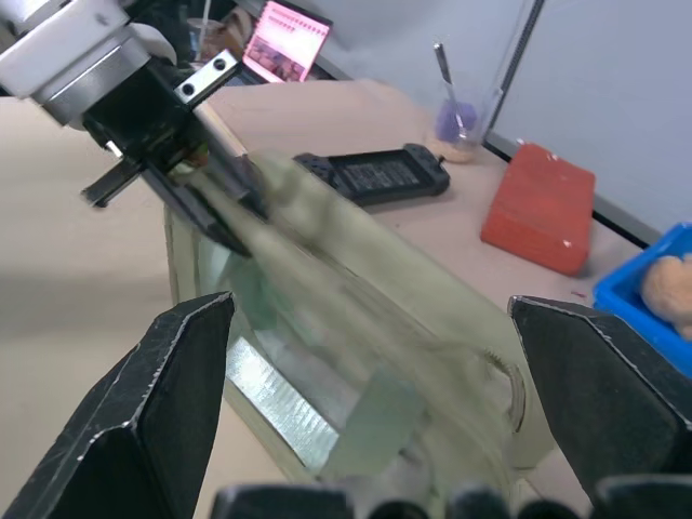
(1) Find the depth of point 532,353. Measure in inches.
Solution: Roughly 3.7 in.
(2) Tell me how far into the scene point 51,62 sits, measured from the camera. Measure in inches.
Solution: Roughly 6.2 in.
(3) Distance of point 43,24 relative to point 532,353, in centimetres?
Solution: Roughly 19.4 cm.
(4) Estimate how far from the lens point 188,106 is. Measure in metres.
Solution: Roughly 0.210 m.
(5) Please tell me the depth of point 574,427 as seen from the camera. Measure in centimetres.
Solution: Roughly 7.7 cm.
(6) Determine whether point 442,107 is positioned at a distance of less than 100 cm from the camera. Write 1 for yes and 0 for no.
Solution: 1
